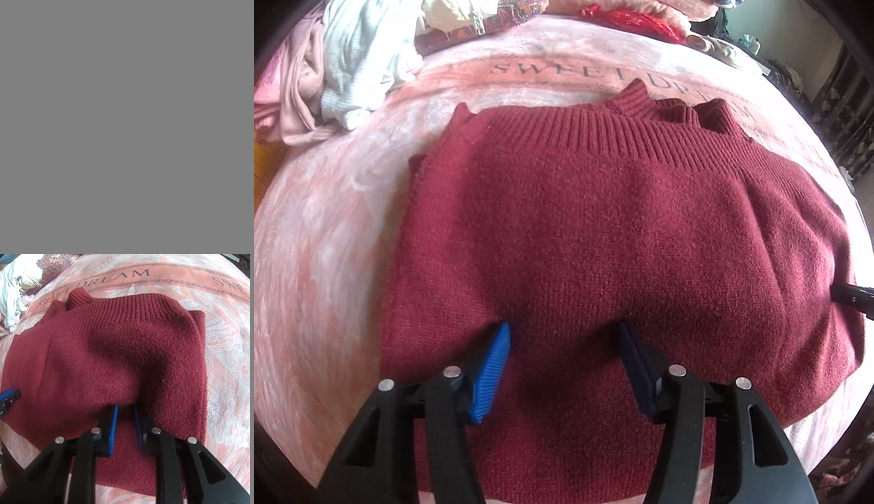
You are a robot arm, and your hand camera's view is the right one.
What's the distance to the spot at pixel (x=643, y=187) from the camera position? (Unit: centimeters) 12.9 centimeters
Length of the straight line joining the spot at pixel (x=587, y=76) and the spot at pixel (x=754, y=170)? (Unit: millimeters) 220 millimeters
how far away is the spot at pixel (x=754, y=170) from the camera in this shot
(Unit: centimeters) 15.2 centimeters
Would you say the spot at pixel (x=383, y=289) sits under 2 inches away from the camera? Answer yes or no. No
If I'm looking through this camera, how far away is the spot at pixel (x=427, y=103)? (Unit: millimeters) 211 millimeters
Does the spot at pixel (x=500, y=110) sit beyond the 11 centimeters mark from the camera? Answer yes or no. Yes
